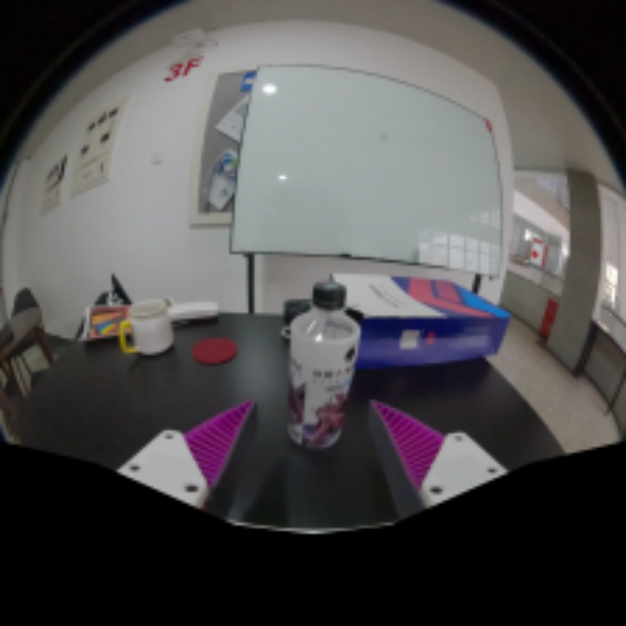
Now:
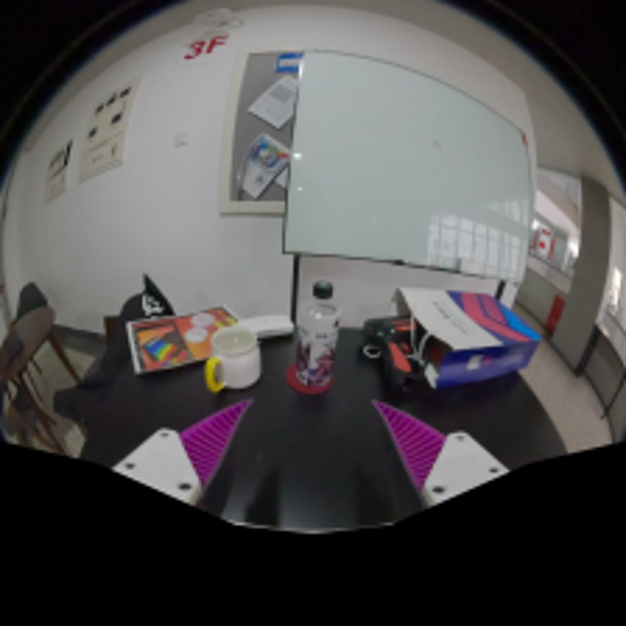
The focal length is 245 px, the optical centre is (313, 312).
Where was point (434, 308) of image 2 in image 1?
[369, 290]
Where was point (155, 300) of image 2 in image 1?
[119, 297]
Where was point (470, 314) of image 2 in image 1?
[416, 295]
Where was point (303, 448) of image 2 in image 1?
[179, 406]
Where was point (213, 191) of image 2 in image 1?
[184, 205]
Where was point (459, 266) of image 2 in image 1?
[417, 258]
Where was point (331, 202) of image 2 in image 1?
[275, 202]
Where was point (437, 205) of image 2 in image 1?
[386, 197]
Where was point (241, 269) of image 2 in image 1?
[209, 279]
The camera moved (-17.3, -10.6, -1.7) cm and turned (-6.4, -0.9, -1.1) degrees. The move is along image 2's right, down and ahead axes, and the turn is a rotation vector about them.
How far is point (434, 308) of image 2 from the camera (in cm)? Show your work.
Same point in image 1: (369, 290)
Lens distortion: too large to triangulate
Depth by eye ≈ 58.4 cm
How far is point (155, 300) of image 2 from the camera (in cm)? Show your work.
Same point in image 1: (119, 297)
Lens distortion: too large to triangulate
Depth by eye ≈ 70.9 cm
